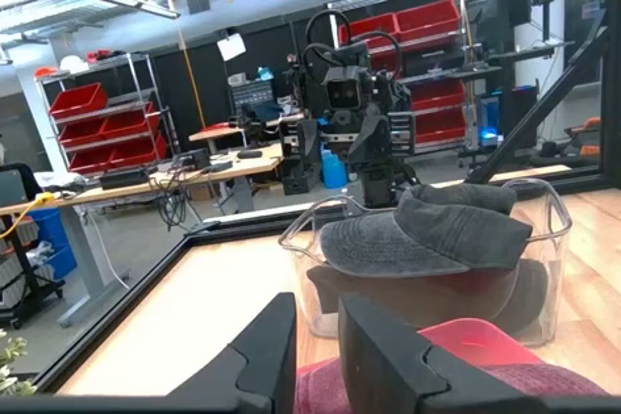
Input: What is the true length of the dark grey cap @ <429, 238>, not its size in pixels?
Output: 17.6 centimetres
